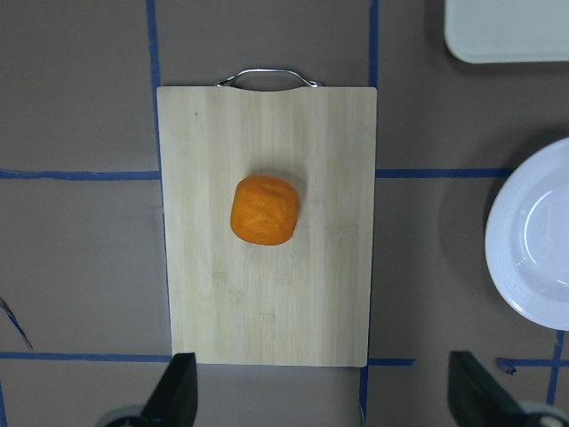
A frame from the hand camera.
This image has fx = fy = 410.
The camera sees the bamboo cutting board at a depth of 47.6 cm.
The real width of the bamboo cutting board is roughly 23.1 cm.
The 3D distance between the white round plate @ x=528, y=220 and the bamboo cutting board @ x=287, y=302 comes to 27.9 cm.
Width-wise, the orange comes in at 6.5 cm.
